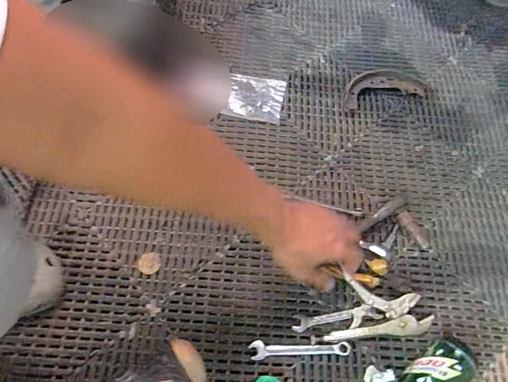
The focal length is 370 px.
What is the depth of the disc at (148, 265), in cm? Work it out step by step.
Opposite edges: (135, 263), (160, 263)
True size across the view ≈ 4.0 cm
Size in pixels = 160 − 135 = 25 px
Depth = focal length × true size ÷ size in pixels = 370 × 4.0 ÷ 25 = 59.2 cm
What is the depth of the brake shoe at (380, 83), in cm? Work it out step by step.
Opposite edges: (342, 103), (426, 85)
True size across the view ≈ 18.0 cm
Size in pixels = √((426 − 342)² + (103 − 85)²) = 86 px
Depth = focal length × true size ÷ size in pixels = 370 × 18.0 ÷ 86 = 77.4 cm
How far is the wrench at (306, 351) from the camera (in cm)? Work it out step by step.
Opposite edges: (248, 349), (351, 349)
True size across the view ≈ 15.2 cm
Size in pixels = 351 − 248 = 103 px
Depth = focal length × true size ÷ size in pixels = 370 × 15.2 ÷ 103 = 54.6 cm
